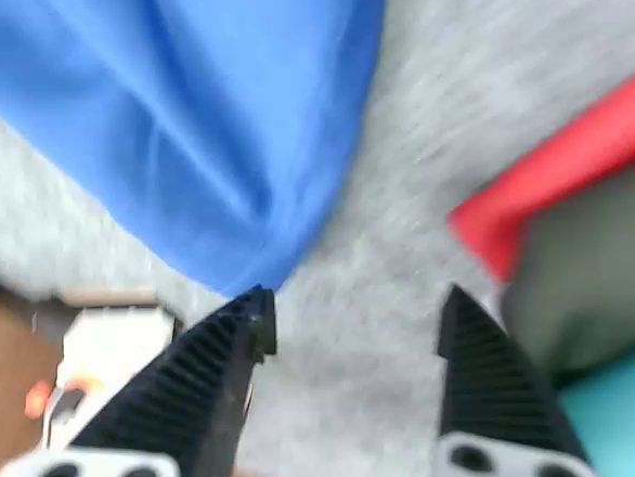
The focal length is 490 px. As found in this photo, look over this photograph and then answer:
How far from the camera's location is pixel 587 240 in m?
0.112

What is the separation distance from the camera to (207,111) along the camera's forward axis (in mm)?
155

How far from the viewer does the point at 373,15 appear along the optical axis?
127 millimetres

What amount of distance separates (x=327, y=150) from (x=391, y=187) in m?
0.025

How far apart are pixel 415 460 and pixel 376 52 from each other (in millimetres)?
232

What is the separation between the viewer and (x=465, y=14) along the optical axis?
0.124 meters

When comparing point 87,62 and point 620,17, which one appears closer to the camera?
point 620,17

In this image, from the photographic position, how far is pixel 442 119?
0.473 ft

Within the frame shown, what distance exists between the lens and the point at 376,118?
148 millimetres

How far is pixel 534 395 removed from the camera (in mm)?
91

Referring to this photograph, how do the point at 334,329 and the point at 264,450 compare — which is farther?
the point at 264,450

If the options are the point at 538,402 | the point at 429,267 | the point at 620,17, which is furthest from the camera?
the point at 429,267

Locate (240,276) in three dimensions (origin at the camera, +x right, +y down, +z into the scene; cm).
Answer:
(-3.2, 1.6, 20.0)

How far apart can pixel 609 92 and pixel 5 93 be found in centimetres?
18.5

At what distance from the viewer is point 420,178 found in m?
0.159

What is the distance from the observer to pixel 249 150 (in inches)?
6.40

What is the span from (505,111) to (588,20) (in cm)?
2.9

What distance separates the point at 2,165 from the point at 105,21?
0.087 m

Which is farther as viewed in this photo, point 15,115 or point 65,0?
point 15,115

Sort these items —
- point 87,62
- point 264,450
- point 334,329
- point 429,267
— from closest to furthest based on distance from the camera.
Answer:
point 87,62, point 429,267, point 334,329, point 264,450

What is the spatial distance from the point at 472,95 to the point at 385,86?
0.079 feet

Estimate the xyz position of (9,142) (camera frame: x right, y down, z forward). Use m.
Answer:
(-0.115, -0.036, 0.180)

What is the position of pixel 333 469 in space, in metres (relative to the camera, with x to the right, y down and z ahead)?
(0.010, 0.145, 0.311)
